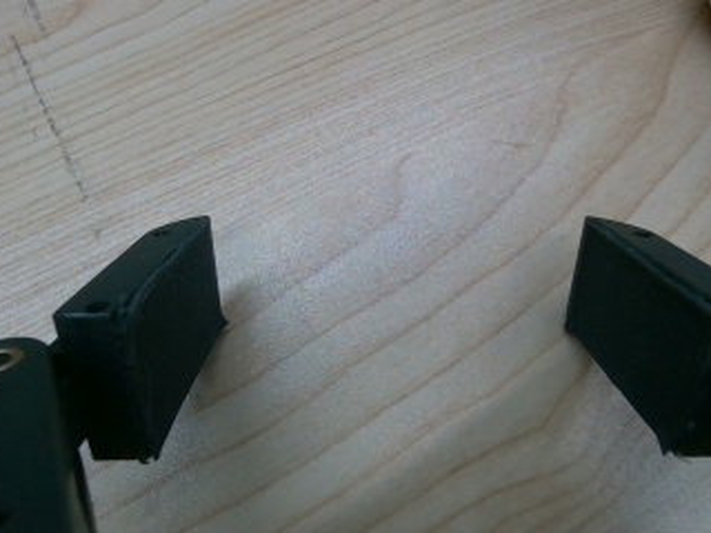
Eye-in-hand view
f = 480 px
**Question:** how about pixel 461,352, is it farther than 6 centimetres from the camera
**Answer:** yep

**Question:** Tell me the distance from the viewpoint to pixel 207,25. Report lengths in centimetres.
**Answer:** 13.9 centimetres

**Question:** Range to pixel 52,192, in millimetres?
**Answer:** 117 millimetres

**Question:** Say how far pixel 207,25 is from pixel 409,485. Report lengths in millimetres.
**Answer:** 132 millimetres

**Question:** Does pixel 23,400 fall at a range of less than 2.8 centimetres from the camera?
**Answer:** nope

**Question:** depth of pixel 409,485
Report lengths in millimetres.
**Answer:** 90 millimetres

